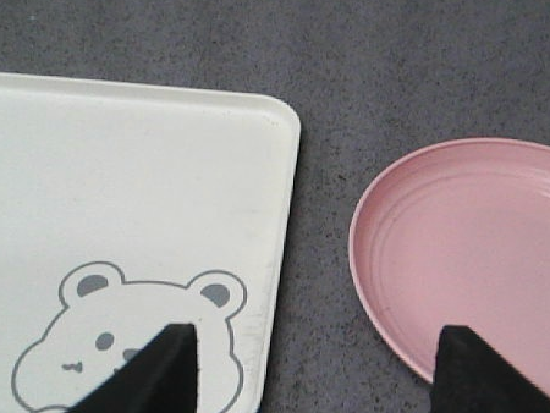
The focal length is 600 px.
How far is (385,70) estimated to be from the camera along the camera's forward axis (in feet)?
1.633

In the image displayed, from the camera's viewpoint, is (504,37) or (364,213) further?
(504,37)

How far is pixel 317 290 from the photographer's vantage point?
1.148ft

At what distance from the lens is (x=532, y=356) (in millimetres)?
315

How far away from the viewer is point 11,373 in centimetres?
31.9

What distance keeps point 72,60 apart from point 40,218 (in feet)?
0.566

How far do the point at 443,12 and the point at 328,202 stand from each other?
268 mm

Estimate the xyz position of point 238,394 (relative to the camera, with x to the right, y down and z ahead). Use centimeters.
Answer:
(-1.8, 9.4, 30.6)

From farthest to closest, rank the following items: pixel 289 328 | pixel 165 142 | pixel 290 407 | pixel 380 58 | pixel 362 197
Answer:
1. pixel 380 58
2. pixel 165 142
3. pixel 362 197
4. pixel 289 328
5. pixel 290 407

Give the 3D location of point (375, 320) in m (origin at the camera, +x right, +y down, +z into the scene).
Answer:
(0.051, 0.058, 0.305)

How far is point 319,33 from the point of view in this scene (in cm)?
53.6

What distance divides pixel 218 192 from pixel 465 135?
0.187 metres

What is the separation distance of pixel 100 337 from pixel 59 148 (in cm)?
15.7

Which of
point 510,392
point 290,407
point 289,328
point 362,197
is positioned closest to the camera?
point 510,392

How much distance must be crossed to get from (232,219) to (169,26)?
239mm

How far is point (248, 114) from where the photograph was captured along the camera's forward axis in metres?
0.450

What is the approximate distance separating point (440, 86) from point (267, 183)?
0.179 metres

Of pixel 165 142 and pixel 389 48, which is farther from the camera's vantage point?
pixel 389 48

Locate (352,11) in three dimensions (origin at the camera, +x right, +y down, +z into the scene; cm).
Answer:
(7.1, -17.9, 56.0)

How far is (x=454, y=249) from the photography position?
36.1 centimetres

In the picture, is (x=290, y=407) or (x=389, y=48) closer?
(x=290, y=407)

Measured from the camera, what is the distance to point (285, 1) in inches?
22.52

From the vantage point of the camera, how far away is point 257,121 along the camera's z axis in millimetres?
445
